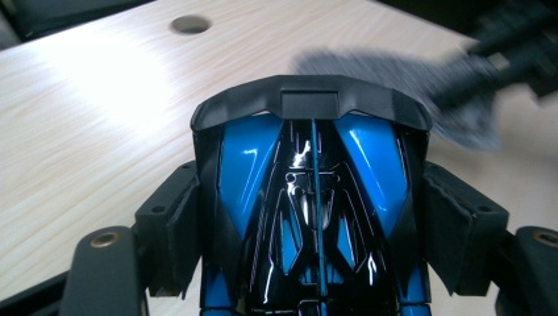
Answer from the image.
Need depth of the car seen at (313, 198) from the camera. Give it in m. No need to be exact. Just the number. 0.08
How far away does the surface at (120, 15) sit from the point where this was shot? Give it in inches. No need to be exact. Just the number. 14
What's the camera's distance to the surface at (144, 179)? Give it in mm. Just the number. 214
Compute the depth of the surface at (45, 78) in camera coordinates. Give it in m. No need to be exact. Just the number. 0.28
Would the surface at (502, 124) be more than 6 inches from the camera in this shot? yes
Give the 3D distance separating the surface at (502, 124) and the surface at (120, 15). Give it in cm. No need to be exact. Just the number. 46
